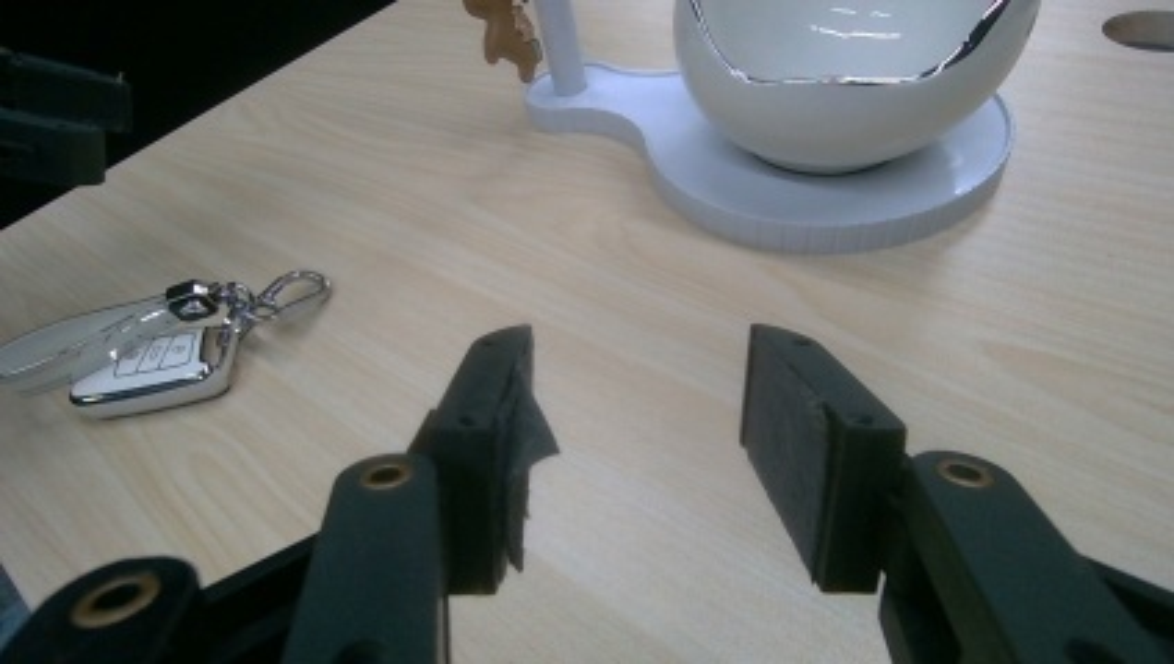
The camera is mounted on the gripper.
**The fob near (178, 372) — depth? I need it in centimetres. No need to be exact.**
25 centimetres

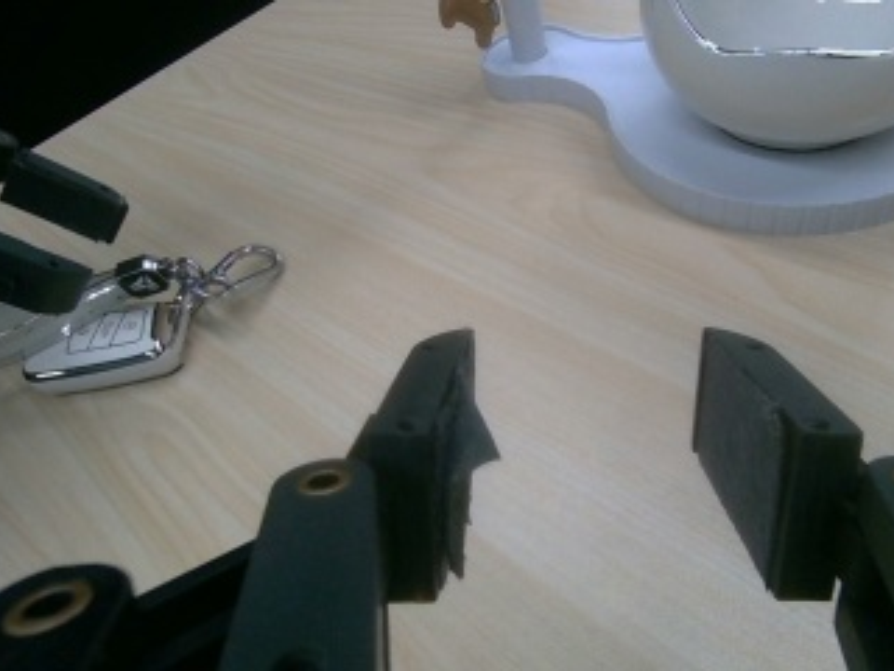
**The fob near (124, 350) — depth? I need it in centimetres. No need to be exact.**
25 centimetres

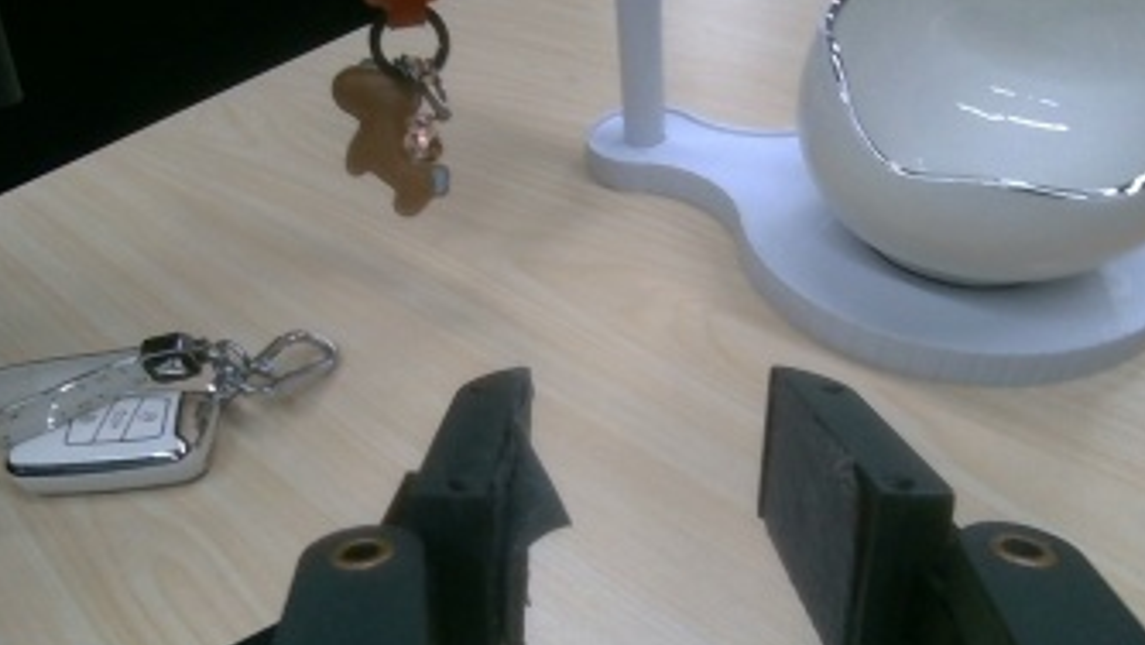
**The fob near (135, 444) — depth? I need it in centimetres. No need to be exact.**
24 centimetres

